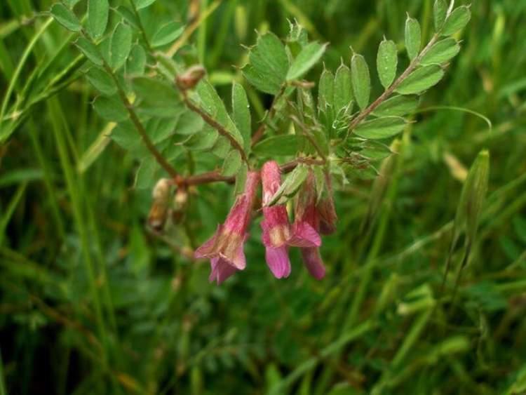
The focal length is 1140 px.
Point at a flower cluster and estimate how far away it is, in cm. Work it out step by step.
Position in the image: (272, 228)
Endpoints: (196, 257), (332, 204)
Span in the image = sqrt((332 - 196)^2 + (257 - 204)^2) = 146 px
True span ≈ 2.4 cm
Depth = focal length * true span / span in the image = 1140 * 2.4 / 146 = 18.7 cm
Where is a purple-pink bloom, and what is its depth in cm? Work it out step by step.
Position in the image: (275, 222)
Endpoints: (269, 161), (279, 277)
Span in the image = sqrt((279 - 269)^2 + (277 - 161)^2) = 116 px
True span ≈ 1.9 cm
Depth = focal length * true span / span in the image = 1140 * 1.9 / 116 = 18.7 cm
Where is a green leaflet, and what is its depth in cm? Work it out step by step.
Position in the image: (242, 114)
Endpoints: (236, 82), (248, 153)
Span in the image = sqrt((248 - 236)^2 + (153 - 82)^2) = 72 px
True span ≈ 1.2 cm
Depth = focal length * true span / span in the image = 1140 * 1.2 / 72 = 19.0 cm
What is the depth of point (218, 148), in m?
0.189
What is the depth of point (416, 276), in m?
0.266
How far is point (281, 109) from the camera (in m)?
0.184
